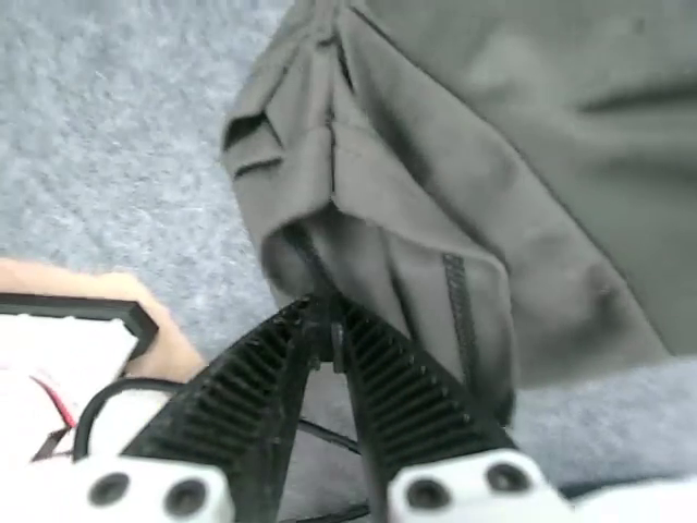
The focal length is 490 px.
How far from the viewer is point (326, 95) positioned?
123 mm

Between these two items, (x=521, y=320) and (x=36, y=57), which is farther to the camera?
(x=521, y=320)

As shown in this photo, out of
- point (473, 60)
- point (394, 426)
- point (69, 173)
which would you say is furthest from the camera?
point (69, 173)

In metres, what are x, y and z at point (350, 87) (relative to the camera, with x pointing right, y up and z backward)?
(0.002, 0.042, -0.123)

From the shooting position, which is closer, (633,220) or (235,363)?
(235,363)

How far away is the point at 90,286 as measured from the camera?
0.160 m

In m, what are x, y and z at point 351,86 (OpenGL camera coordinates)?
(0.002, 0.042, -0.123)

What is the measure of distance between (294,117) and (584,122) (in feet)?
0.240

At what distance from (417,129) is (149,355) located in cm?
12.0

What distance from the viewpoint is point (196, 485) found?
75 mm

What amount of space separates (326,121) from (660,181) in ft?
0.291

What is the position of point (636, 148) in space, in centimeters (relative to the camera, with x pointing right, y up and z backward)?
(7.5, 2.7, -12.7)

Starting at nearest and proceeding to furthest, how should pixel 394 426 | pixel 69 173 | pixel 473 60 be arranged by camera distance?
pixel 394 426, pixel 473 60, pixel 69 173

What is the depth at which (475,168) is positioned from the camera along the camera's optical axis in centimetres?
12.9

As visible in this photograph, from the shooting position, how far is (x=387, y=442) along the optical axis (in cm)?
8.8

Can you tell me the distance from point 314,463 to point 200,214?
109 millimetres

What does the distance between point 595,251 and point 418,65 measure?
0.225ft

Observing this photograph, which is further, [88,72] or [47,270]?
[47,270]

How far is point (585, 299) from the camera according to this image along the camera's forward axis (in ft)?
0.465

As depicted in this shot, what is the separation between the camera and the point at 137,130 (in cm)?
13.4

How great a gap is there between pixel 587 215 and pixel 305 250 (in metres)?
0.077

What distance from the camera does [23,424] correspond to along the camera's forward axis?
158mm

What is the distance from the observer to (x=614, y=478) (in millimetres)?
190
